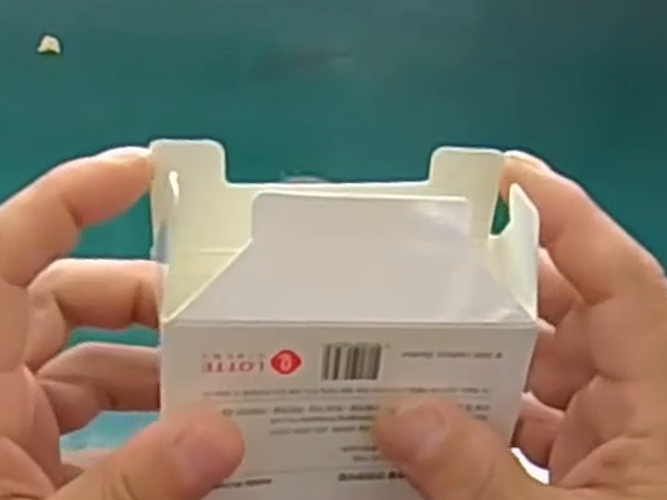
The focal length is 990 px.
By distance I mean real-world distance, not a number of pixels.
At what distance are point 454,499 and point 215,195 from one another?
9.9 cm

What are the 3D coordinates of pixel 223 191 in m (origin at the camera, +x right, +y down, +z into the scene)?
(-0.029, -0.015, 0.260)

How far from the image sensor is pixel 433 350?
0.822ft

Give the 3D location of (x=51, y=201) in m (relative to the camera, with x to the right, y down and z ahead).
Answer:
(-0.068, -0.011, 0.240)

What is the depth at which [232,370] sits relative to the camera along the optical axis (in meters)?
0.246

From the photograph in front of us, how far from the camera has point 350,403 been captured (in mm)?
257

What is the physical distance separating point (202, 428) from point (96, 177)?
6.7 cm

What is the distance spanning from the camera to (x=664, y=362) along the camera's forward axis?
24.8cm

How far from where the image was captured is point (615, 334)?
250 millimetres

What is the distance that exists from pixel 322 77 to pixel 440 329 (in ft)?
1.995

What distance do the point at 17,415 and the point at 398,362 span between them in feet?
0.316

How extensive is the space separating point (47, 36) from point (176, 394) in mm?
645

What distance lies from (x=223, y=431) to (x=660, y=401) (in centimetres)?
11.0

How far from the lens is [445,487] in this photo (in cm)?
24.7

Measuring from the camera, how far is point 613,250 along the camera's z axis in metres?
0.252

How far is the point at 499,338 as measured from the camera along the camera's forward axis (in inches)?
9.89

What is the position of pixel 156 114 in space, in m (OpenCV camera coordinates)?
(-0.143, -0.109, 0.811)

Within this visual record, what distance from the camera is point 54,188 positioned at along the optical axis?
24.0 centimetres
